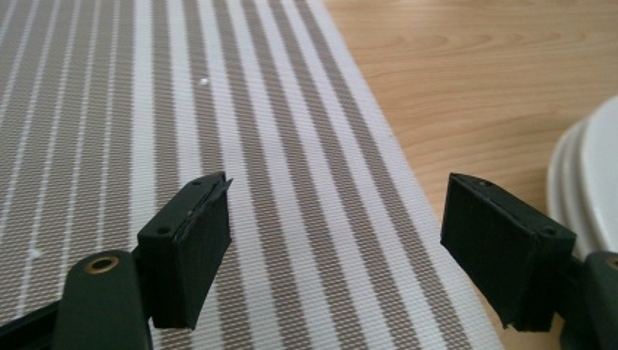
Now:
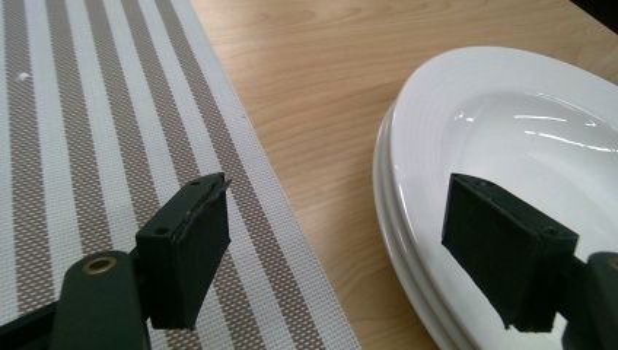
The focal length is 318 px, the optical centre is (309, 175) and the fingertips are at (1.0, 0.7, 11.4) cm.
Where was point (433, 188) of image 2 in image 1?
out of view
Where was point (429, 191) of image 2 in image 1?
out of view
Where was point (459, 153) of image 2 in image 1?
out of view
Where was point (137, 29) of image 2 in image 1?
[288, 40]
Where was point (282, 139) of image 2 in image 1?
[428, 162]
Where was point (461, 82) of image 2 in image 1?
out of view
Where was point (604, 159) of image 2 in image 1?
out of view
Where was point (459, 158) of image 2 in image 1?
out of view
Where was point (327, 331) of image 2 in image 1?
out of view
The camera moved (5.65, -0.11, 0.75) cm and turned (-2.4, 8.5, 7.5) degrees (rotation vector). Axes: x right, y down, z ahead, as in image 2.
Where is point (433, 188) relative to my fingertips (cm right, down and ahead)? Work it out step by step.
Match in image 1: out of view, so can't triangulate
Depth by eye ≈ 13.1 cm
Right of the camera = (x - centre x) × depth / focal length = (433 - 309) × 13.1 / 318 = 5.1 cm
Down from the camera = (y - centre y) × depth / focal length = (188 - 175) × 13.1 / 318 = 0.5 cm
Offset = (right, down, depth) - fingertips = (5.1, 0.5, 13.1) - (1.0, 0.7, 11.4) = (4.1, -0.2, 1.7) cm
Between the fingers? no
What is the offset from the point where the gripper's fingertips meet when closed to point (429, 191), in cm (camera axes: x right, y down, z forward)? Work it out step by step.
Match in image 1: out of view, so can't triangulate
Depth by eye ≈ 12.9 cm
Right of the camera = (x - centre x) × depth / focal length = (429 - 309) × 12.9 / 318 = 4.9 cm
Down from the camera = (y - centre y) × depth / focal length = (191 - 175) × 12.9 / 318 = 0.6 cm
Offset = (right, down, depth) - fingertips = (4.9, 0.6, 12.9) - (1.0, 0.7, 11.4) = (3.9, -0.1, 1.5) cm
Between the fingers? maybe
